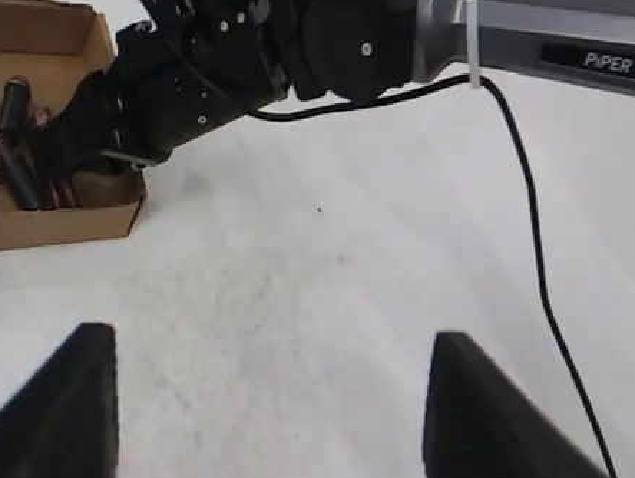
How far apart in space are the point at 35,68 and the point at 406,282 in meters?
0.32

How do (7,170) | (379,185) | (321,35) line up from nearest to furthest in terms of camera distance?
(321,35) → (7,170) → (379,185)

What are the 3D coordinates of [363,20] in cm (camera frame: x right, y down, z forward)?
(2.0, -9.3, 29.6)

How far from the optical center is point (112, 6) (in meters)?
0.56

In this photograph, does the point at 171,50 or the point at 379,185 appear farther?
the point at 379,185

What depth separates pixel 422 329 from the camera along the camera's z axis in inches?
21.04

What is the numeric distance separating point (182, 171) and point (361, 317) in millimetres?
166

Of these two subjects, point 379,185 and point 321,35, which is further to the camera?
point 379,185

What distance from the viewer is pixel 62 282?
426mm

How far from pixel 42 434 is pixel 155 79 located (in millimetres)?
293

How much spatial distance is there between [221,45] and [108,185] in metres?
0.17

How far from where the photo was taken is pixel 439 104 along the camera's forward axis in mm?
670

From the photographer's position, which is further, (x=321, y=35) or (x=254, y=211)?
(x=254, y=211)

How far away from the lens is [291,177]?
54.8cm

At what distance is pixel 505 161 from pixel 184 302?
0.35 metres

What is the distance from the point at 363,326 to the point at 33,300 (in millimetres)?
224

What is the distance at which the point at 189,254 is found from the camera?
0.48m

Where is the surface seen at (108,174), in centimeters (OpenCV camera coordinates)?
(-12.6, -3.9, 41.8)

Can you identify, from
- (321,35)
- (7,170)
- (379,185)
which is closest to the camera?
(321,35)

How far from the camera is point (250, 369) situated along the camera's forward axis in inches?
18.13

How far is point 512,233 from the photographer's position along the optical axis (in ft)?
2.06

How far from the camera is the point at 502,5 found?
0.29 meters

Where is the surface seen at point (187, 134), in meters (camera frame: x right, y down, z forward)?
(-0.069, -0.055, 0.365)
